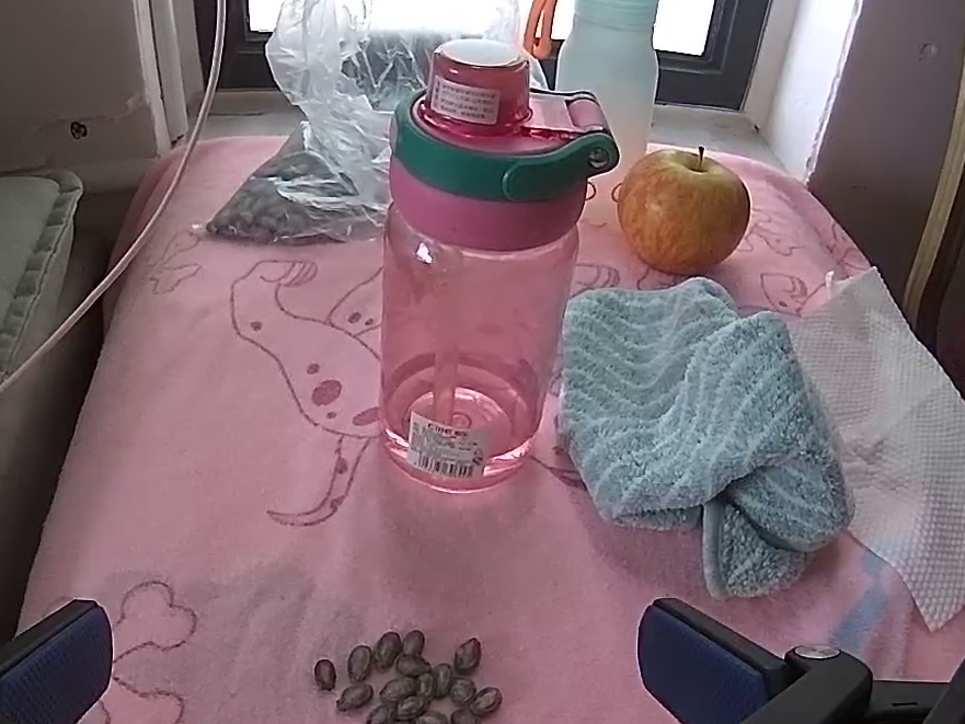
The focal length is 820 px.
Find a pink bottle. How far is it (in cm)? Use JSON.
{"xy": [492, 177], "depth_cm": 24.3}
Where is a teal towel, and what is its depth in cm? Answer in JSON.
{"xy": [692, 415], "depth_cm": 32.6}
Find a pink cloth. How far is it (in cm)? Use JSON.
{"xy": [230, 509], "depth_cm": 34.4}
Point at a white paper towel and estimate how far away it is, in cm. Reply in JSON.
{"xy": [930, 509], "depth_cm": 32.4}
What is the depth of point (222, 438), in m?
0.373
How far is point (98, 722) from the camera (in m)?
0.273
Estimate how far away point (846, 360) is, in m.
0.416
